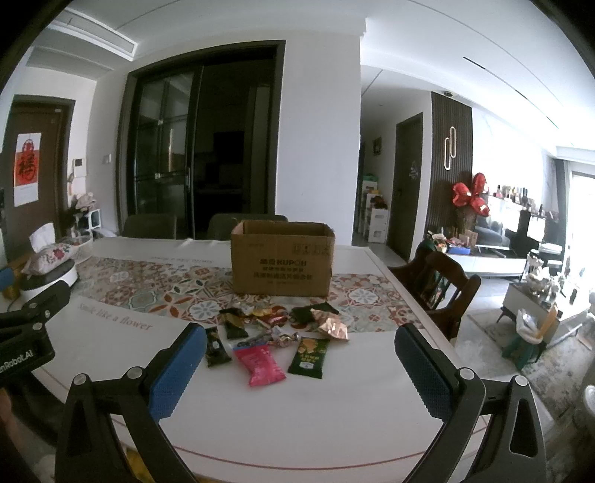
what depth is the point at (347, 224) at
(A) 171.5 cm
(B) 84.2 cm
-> (A) 171.5 cm
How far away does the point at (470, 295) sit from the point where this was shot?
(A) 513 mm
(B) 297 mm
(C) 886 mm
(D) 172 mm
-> (A) 513 mm
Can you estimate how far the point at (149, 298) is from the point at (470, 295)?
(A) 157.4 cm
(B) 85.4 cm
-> (B) 85.4 cm
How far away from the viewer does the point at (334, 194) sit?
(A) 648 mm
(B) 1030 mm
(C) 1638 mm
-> (C) 1638 mm
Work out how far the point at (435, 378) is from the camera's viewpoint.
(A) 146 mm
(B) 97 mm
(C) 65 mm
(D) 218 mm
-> (C) 65 mm
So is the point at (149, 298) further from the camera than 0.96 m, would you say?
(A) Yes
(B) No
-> (B) No
